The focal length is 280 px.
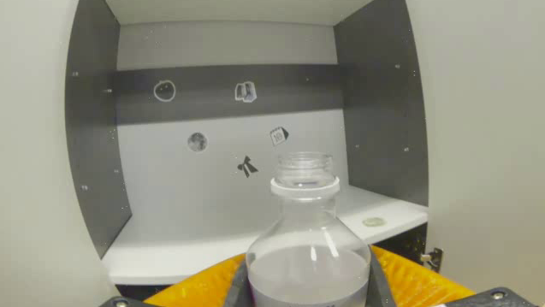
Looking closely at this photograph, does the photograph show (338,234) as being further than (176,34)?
No

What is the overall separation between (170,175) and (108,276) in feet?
0.973

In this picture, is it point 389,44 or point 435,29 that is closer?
point 435,29

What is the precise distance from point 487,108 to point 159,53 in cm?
57.4

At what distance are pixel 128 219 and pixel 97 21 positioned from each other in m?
0.402

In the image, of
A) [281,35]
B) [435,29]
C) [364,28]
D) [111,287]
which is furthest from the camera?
[281,35]

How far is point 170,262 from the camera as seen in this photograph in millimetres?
318

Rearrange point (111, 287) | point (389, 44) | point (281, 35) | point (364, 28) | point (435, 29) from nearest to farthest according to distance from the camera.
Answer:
point (111, 287) → point (435, 29) → point (389, 44) → point (364, 28) → point (281, 35)

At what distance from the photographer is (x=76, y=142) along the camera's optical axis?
0.900ft

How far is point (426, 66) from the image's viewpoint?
34.5cm

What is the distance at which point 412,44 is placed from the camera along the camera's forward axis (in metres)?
0.364

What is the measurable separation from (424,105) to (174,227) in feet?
1.582

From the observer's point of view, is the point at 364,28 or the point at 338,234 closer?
the point at 338,234

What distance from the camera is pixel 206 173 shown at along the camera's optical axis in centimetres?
54.8

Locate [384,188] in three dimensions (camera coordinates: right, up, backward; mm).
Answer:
(223, -86, -517)

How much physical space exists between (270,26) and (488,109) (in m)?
0.482

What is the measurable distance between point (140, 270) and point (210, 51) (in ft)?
1.536

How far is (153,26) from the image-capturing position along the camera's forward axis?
1.548ft

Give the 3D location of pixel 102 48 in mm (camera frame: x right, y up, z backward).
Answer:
(-289, 182, -358)

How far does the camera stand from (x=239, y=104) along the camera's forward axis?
0.551m

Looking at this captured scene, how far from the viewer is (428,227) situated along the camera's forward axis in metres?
0.389

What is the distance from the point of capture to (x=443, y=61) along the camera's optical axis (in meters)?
0.310

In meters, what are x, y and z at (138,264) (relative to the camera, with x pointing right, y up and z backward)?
(-0.177, -0.171, -0.302)
